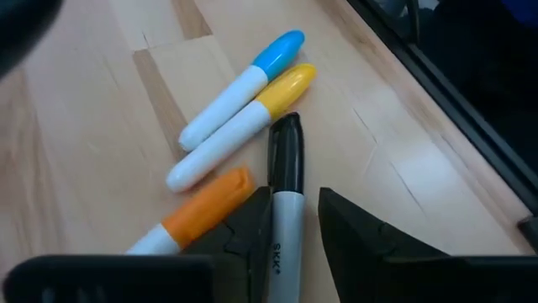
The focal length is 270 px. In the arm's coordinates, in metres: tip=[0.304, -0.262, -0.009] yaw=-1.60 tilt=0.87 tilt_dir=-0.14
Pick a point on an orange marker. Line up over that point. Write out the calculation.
Orange marker: at (204, 210)
Spot straight below the gripper: (295, 201)
Gap right in the picture ≈ -0.035 m
Gap up in the picture ≈ -0.008 m
Picture right, in the arm's axes = (cos(yaw), sin(yaw)) = (cos(-1.60), sin(-1.60)) = (-0.029, -1.000)
Picture up, in the arm's axes = (-sin(yaw), cos(yaw)) = (1.000, -0.029)
Move = gap right × picture right + gap up × picture up = -0.035 × (-0.029, -1.000) + (-0.008) × (1.000, -0.029) = (-0.007, 0.035) m
Goal = tip + move = (0.304, -0.262) + (-0.007, 0.035) = (0.297, -0.227) m
Distance to move = √((-0.007)² + 0.035²) = 0.036 m
Lined up before moving (within 0.02 m)? 0.036 ≥ 0.02, so no
